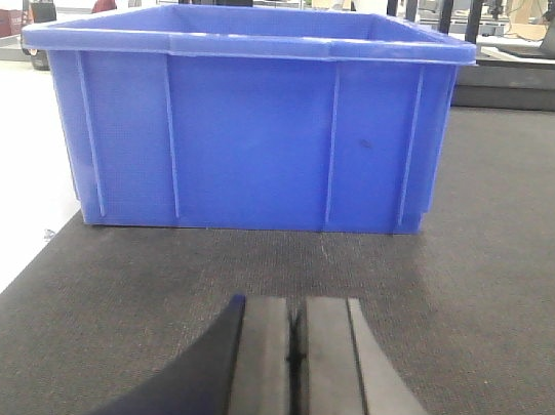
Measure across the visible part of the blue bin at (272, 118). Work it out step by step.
True span ≈ 31.8 cm
Opposite edges: (60, 112), (445, 123)
Span in pixels = √((445 − 60)² + (123 − 112)²) = 385 px
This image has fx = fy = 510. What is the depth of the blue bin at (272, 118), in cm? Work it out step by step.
Distance from the camera = focal length × true span ÷ span in pixels = 510 × 31.8 ÷ 385 = 42.1 cm
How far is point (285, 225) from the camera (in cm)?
47.1
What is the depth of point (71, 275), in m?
0.40
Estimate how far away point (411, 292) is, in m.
0.39
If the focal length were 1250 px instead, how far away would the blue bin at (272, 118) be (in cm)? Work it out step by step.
Distance from the camera = focal length × true span ÷ span in pixels = 1250 × 31.8 ÷ 385 = 103.2 cm
